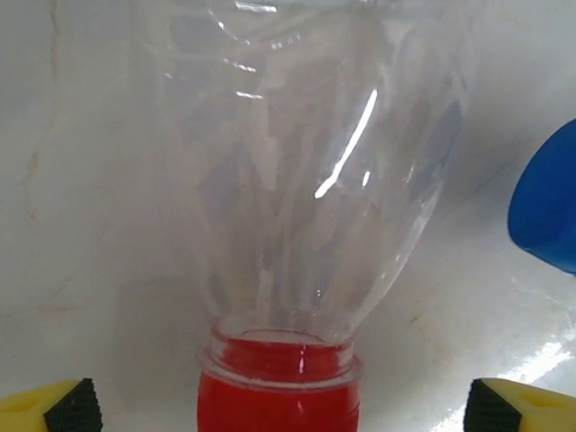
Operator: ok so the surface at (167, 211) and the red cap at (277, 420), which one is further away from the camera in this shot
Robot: the surface at (167, 211)
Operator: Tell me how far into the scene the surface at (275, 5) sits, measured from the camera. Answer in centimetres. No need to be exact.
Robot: approximately 12 cm
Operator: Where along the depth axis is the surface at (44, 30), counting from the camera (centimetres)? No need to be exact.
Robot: approximately 12 cm
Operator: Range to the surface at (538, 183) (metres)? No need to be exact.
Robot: approximately 0.10 m
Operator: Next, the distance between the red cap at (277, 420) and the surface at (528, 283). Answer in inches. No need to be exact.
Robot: approximately 3 in
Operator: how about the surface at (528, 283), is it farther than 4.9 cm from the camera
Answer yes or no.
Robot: yes
